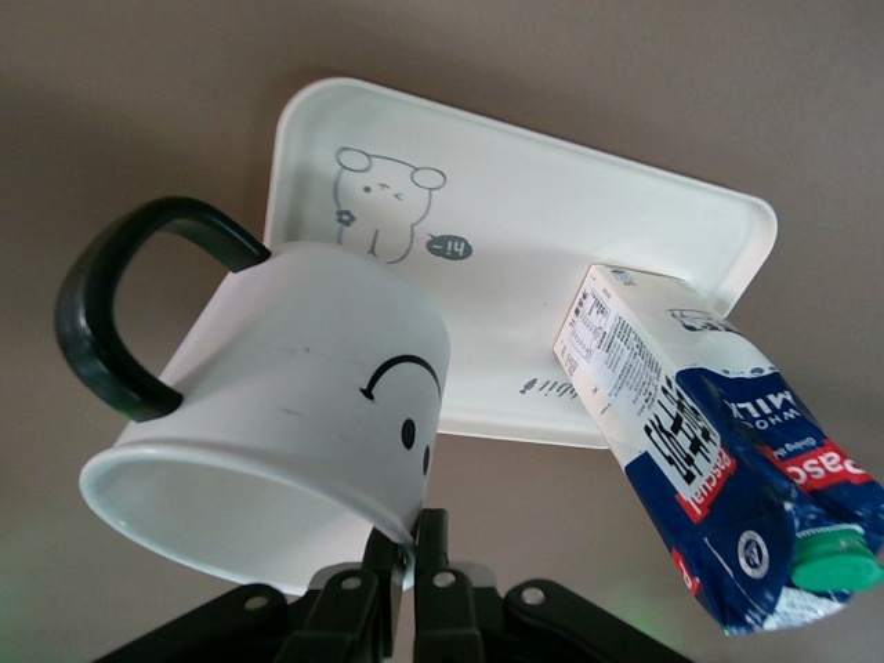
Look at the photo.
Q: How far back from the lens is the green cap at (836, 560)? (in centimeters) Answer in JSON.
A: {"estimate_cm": 20.5}
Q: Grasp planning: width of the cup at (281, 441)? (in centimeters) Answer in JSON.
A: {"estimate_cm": 9.4}
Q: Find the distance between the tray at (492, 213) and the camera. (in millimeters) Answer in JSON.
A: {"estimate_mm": 308}
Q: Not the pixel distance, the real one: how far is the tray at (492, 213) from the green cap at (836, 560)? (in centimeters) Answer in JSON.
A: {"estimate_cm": 22.5}
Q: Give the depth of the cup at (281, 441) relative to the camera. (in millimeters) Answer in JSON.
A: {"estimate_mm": 117}
